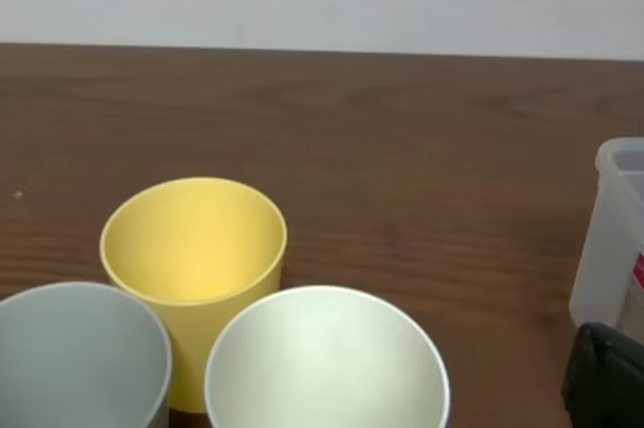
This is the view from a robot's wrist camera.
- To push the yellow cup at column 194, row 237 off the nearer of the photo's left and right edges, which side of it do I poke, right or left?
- right
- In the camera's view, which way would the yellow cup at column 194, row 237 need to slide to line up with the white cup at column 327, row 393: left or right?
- right
